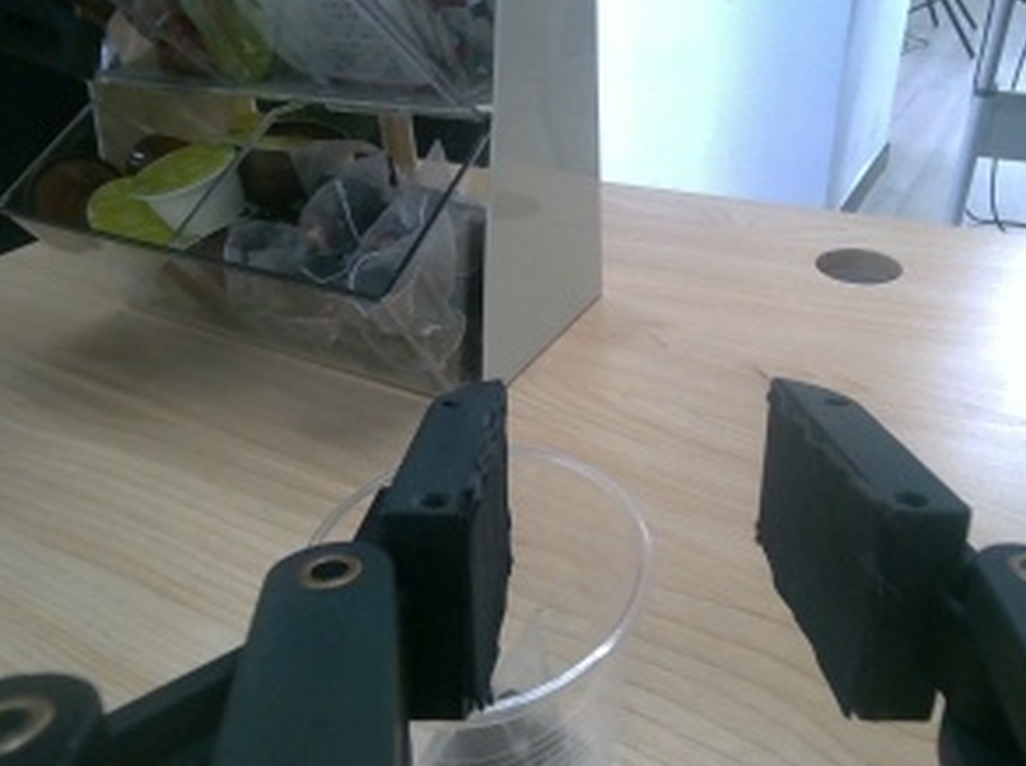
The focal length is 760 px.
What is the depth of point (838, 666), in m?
0.082
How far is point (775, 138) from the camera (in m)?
1.747
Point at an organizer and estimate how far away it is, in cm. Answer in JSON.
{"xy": [358, 61], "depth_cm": 30.7}
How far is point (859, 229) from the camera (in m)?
0.504
